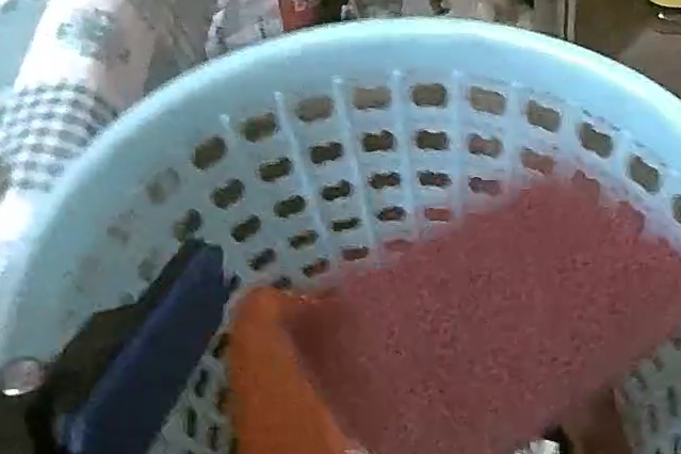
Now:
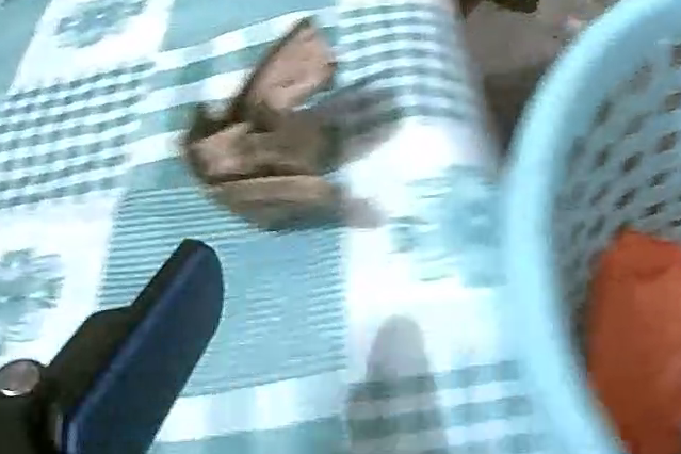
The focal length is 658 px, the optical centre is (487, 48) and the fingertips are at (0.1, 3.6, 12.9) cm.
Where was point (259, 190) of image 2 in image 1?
out of view
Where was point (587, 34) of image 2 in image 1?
[118, 122]
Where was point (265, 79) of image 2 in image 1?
out of view
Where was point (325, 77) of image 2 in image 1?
out of view
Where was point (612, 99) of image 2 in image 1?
[174, 173]
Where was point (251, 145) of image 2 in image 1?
out of view
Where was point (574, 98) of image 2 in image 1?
[90, 179]
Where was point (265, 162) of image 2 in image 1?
out of view
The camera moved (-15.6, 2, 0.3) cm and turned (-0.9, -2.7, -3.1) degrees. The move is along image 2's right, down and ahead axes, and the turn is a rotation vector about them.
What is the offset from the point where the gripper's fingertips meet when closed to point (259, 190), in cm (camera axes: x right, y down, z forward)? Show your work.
In image 1: out of view, so can't triangulate
Depth ≈ 16.2 cm
Right of the camera ≈ -6.0 cm
Down from the camera ≈ 3.7 cm
From the fingertips = (right, down, depth) − fingertips = (-6.0, 3.7, 16.2) − (0.1, 3.6, 12.9) = (-6.1, 0.1, 3.3) cm
Between the fingers? no
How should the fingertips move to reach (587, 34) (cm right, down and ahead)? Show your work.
In image 1: (118, 122)
Lens distortion: too large to triangulate
Depth ≈ 21.2 cm
Right of the camera = (x − centre x) × depth / focal length = (587 − 487) × 21.2 / 658 = 3.2 cm
Down from the camera = (y − centre y) × depth / focal length = (34 − 48) × 21.2 / 658 = -0.5 cm
From the fingertips = (right, down, depth) − fingertips = (3.2, -0.5, 21.2) − (0.1, 3.6, 12.9) = (3.1, -4.1, 8.3) cm
Between the fingers? no
